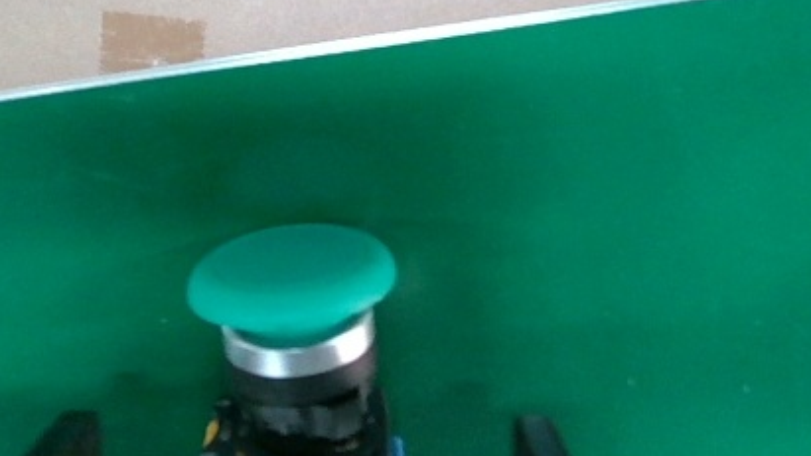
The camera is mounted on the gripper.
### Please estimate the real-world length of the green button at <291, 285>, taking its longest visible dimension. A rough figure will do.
around 4cm

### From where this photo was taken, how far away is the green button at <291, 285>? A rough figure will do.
Around 14cm.

